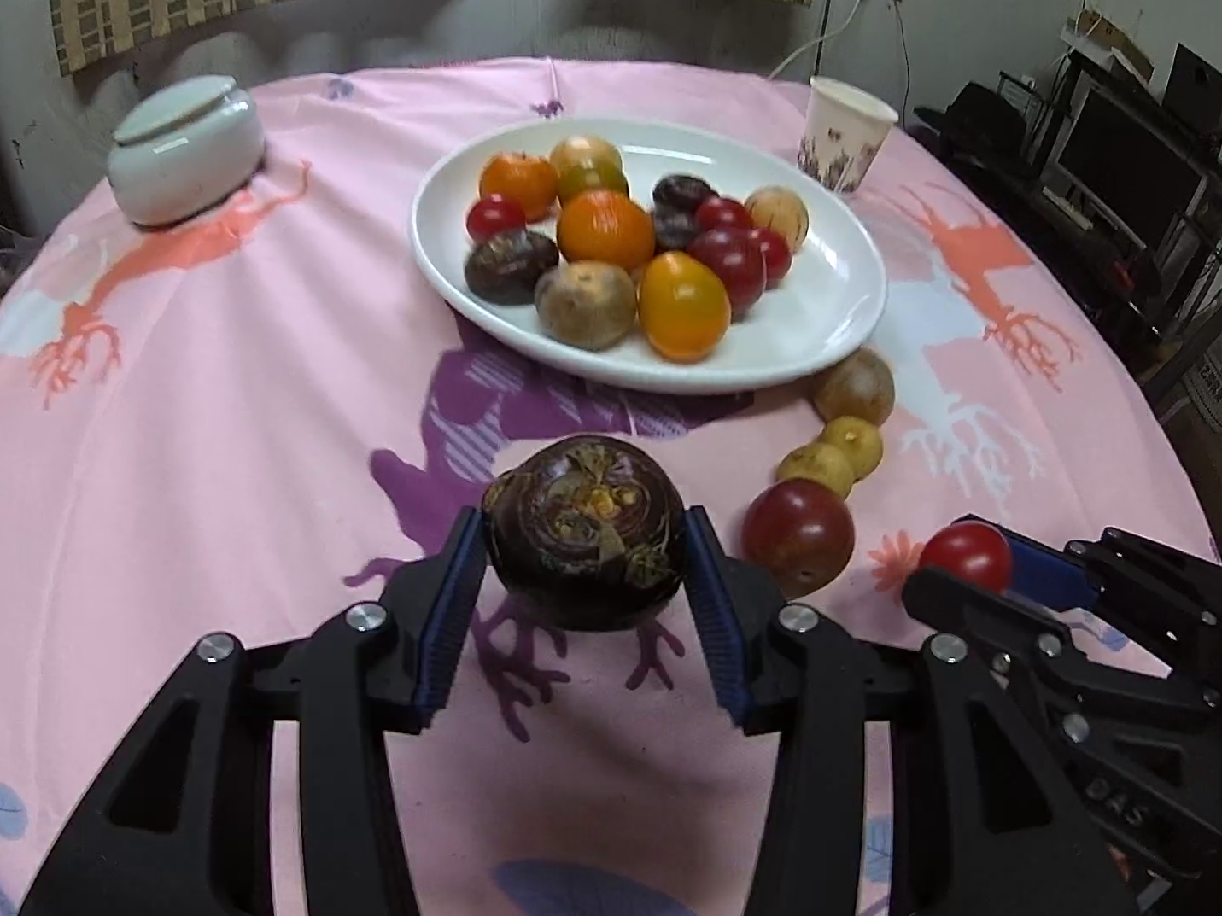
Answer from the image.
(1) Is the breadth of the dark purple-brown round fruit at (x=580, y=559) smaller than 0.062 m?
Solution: yes
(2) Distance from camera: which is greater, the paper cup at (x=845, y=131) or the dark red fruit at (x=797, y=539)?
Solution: the paper cup
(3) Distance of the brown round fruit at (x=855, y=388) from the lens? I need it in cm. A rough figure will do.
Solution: 20 cm
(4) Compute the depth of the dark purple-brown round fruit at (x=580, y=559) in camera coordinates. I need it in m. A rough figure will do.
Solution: 0.10 m
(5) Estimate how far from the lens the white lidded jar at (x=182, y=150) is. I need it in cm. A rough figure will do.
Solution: 26 cm
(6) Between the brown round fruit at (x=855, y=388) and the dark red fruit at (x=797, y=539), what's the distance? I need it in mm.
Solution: 89 mm
